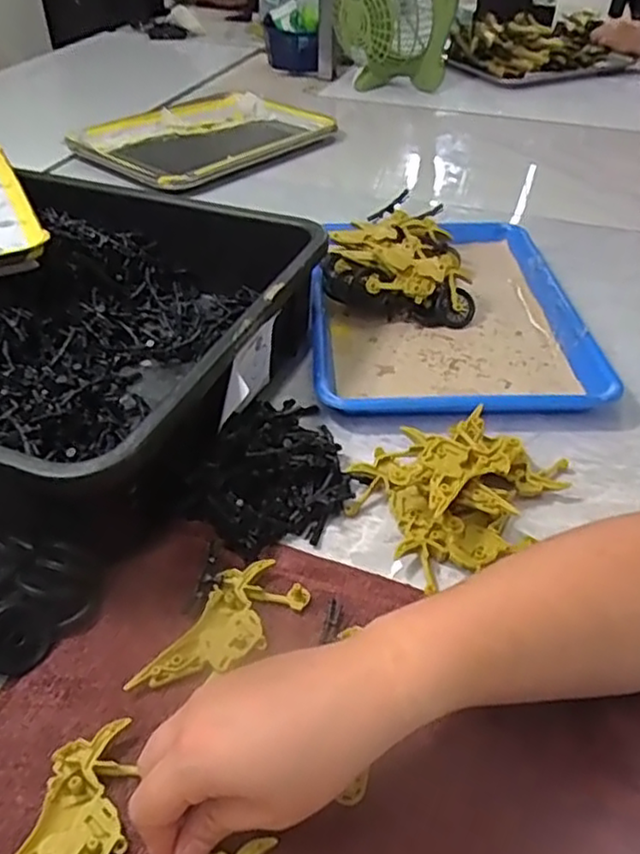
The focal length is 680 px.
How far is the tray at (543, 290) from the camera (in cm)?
66.1
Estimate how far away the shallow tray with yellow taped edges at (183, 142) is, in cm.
104.1
